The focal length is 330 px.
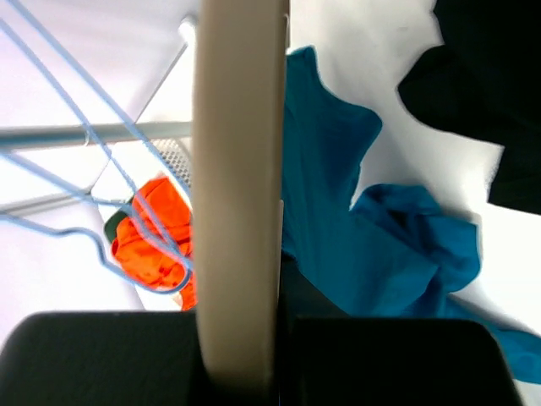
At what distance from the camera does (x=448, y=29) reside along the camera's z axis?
331 millimetres

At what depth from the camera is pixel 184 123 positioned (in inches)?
19.01

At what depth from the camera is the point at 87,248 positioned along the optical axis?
0.941 meters

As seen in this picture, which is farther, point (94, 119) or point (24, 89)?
point (94, 119)

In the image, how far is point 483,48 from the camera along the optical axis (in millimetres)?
301

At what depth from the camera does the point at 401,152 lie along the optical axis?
42.2 cm

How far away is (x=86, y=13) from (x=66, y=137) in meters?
0.230

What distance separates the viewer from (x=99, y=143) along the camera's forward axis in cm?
37.5

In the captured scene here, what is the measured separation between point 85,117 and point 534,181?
0.719 metres

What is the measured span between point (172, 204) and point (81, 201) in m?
0.574

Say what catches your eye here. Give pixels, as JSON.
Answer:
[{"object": "shirt", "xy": [339, 227]}, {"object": "beige hanger", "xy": [238, 170]}]

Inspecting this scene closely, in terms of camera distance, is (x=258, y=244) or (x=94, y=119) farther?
(x=94, y=119)

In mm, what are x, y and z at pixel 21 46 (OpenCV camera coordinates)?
(-344, -214, 452)

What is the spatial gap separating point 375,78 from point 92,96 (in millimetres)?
512

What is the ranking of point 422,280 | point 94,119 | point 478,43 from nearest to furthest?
point 478,43, point 422,280, point 94,119

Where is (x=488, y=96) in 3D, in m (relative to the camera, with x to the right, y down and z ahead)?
(0.208, -0.100, 0.308)

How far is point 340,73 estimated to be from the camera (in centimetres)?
44.7

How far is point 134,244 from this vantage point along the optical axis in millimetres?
589
